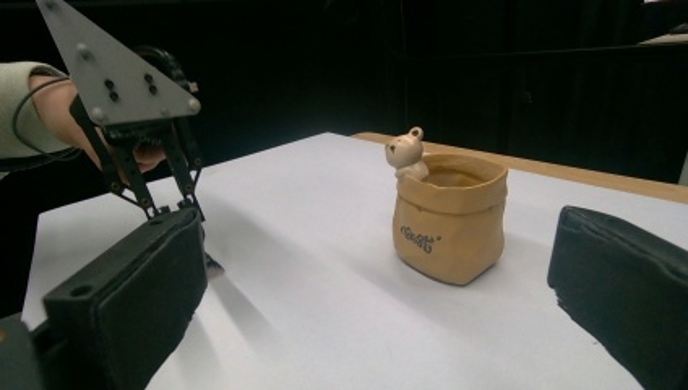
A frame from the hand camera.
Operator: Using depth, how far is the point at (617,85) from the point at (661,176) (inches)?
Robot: Straight line: 18.8 inches.
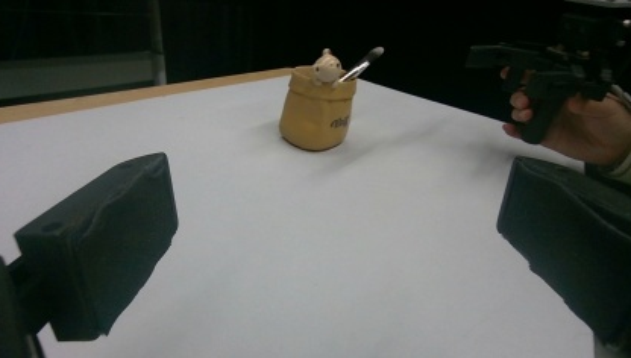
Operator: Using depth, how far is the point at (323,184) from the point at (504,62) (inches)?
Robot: Straight line: 10.8 inches.
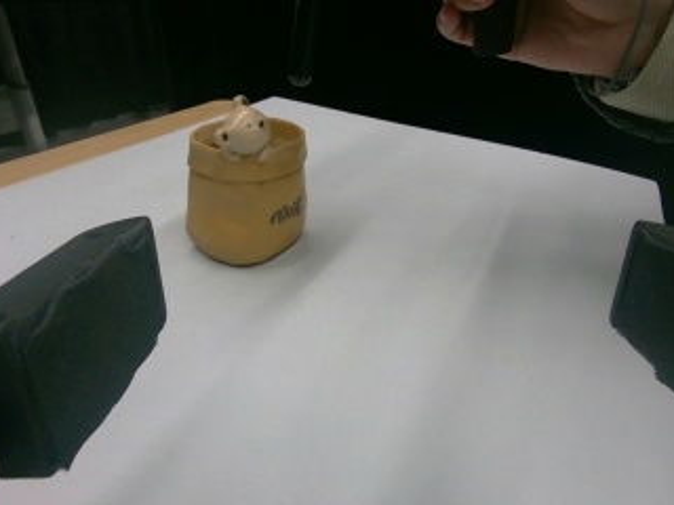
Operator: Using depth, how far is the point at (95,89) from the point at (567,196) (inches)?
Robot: Straight line: 90.1 inches.
